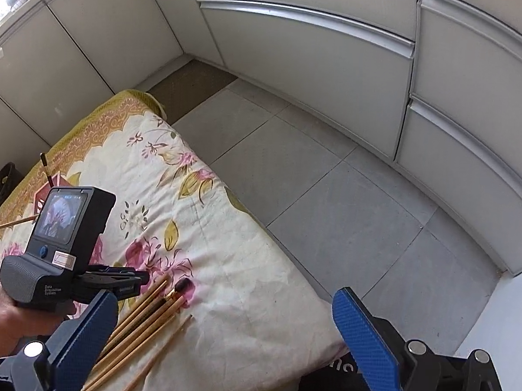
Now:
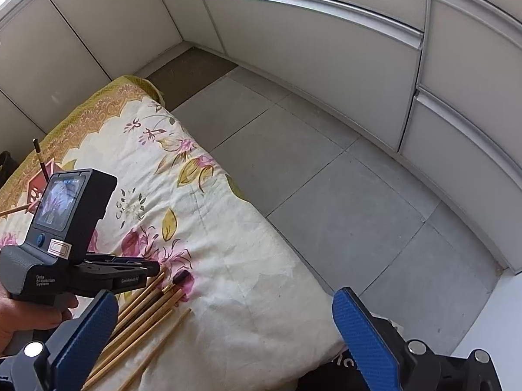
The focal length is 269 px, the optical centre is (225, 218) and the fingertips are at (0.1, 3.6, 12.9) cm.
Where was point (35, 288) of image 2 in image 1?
[43, 297]
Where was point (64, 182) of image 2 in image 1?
[65, 198]
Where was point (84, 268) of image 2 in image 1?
[86, 278]
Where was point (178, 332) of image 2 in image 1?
[179, 337]
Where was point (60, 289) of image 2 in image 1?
[63, 298]
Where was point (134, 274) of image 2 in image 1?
[130, 283]
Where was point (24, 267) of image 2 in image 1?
[30, 277]
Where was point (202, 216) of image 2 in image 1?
[202, 227]
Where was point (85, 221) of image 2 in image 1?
[87, 235]
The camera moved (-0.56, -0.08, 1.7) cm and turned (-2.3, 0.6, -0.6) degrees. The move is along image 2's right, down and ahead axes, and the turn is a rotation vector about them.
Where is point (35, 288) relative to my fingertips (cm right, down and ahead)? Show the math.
Same point in image 1: (43, 297)
Lens distortion: too large to triangulate
Estimated depth ≈ 14.9 cm
Right of the camera ≈ -13.4 cm
Down from the camera ≈ 4.9 cm
From the fingertips = (right, down, depth) - fingertips = (-13.4, 4.9, 14.9) - (0.1, 3.6, 12.9) = (-13.5, 1.3, 2.0) cm
Between the fingers? no
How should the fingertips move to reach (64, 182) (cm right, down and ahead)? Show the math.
Same point in image 1: (65, 198)
Lens distortion: too large to triangulate
Estimated depth ≈ 21.0 cm
Right of the camera ≈ -14.7 cm
Down from the camera ≈ -3.2 cm
From the fingertips = (right, down, depth) - fingertips = (-14.7, -3.2, 21.0) - (0.1, 3.6, 12.9) = (-14.8, -6.8, 8.1) cm
Between the fingers? no
